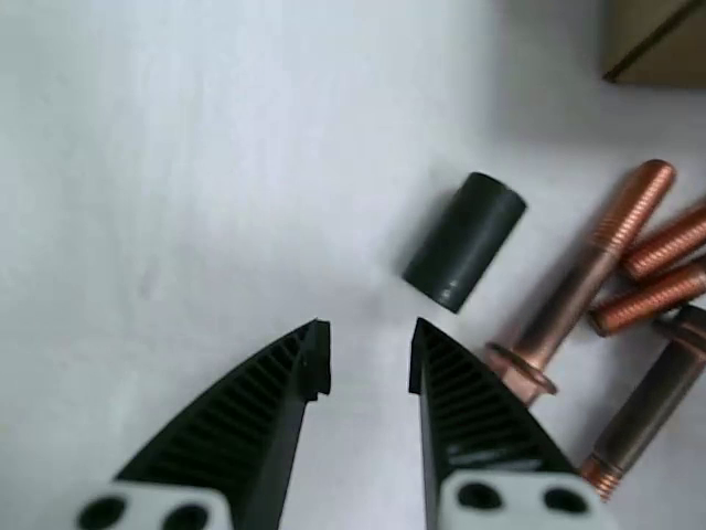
[request] What width must the gripper clear to close on the sleeve?
[reply] about 0.017 m
[request] Check the length of the sleeve.
[reply] about 0.035 m
[request] distance camera the bolts
[reply] about 0.132 m
